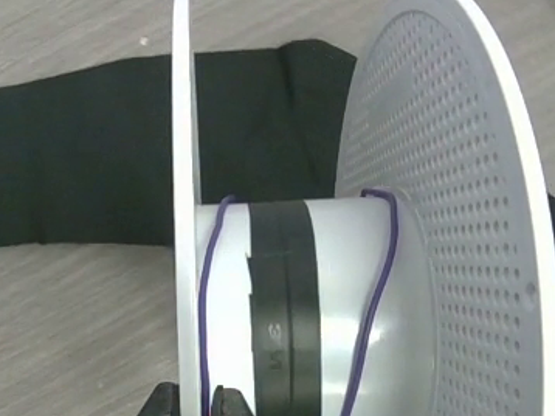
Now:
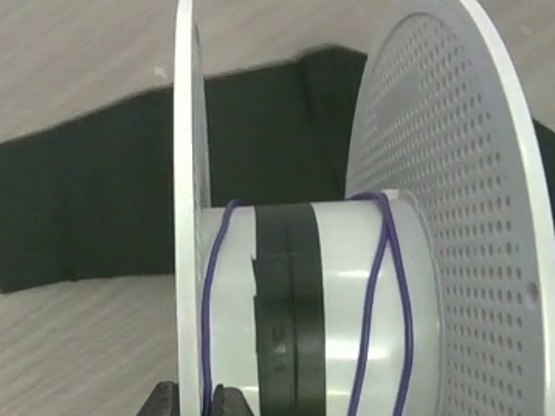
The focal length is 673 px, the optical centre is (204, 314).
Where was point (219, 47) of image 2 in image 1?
[207, 27]
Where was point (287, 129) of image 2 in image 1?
[268, 115]
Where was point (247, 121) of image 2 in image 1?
[229, 102]
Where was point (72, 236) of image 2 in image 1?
[43, 198]
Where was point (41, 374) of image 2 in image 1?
out of view
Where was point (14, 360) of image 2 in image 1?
out of view
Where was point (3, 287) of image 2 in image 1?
out of view
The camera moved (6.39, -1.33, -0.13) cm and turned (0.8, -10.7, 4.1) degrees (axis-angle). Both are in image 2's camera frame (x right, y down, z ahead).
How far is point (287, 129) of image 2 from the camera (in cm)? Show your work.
Same point in image 1: (268, 115)
Lens distortion: small
Corrected for the turn = (268, 115) rotated by (-0.8, 10.7, -4.1) degrees = (383, 110)
Disparity in x = 383 - 287 = 96 px
Pixels from centre = 383 - 204 = 179 px
Depth = (focal length * move right - pixels from centre * move ahead) / disparity = (673 * 6.39 - 179 * (-0.13)) / 96 = (4300.47 - (-23.27)) / 96 = 4323.74 / 96 = 45.0 cm
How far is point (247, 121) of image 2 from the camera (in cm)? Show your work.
Same point in image 1: (229, 102)
Lens distortion: small
Corrected for the turn = (229, 102) rotated by (-0.8, 10.7, -4.1) degrees = (341, 102)
Disparity in x = 341 - 247 = 94 px
Pixels from centre = 341 - 204 = 137 px
Depth = (focal length * move right - pixels from centre * move ahead) / disparity = (673 * 6.39 - 137 * (-0.13)) / 94 = (4300.47 - (-17.81)) / 94 = 4318.28 / 94 = 45.9 cm
